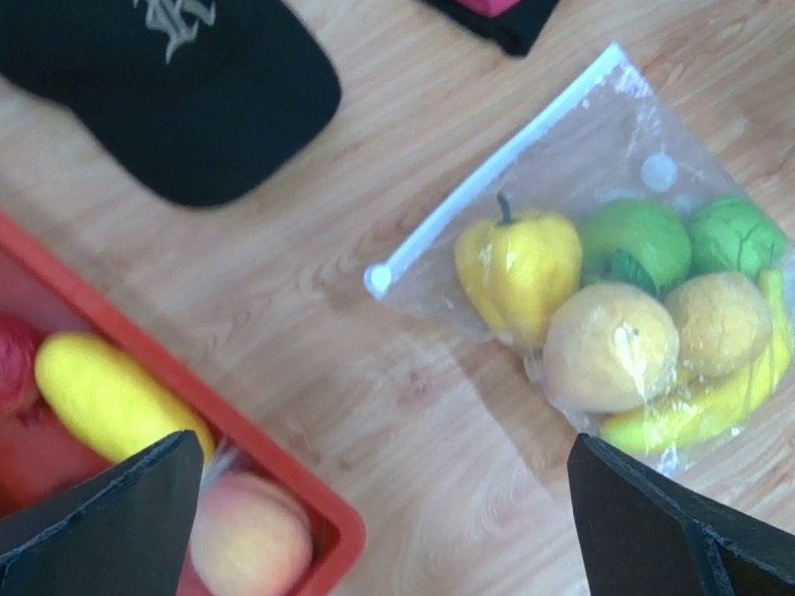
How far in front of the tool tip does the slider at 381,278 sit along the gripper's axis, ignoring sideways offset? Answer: About 26.6 cm.
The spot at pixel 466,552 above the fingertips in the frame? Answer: No.
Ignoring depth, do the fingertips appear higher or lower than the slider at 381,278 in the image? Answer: Lower.
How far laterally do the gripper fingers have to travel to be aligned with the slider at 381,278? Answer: 0.6 cm left.
